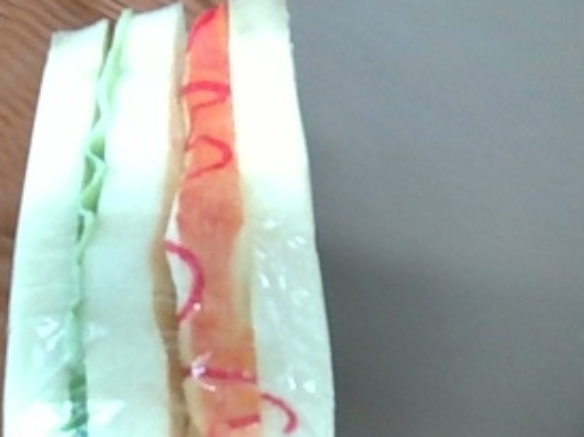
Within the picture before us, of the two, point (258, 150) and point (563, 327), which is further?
point (563, 327)

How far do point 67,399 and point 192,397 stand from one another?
0.70 inches

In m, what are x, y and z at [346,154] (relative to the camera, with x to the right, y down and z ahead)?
(0.020, -0.023, 0.317)

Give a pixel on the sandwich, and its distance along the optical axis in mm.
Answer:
[175,399], 112 mm

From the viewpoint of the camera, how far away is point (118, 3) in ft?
0.928

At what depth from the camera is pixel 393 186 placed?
1.045ft

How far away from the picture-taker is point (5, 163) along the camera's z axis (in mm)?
302

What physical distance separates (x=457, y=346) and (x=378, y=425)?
45 millimetres

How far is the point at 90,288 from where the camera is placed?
0.120m

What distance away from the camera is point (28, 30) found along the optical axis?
296 mm

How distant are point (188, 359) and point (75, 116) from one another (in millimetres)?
49

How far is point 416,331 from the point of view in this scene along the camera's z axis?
1.066 feet

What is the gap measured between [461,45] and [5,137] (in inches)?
6.61

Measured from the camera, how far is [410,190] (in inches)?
12.55

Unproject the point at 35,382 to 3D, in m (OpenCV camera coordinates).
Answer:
(-0.037, 0.023, 0.114)

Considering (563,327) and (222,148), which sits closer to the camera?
(222,148)

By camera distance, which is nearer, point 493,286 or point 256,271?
point 256,271

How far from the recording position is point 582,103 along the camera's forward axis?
31.8 centimetres
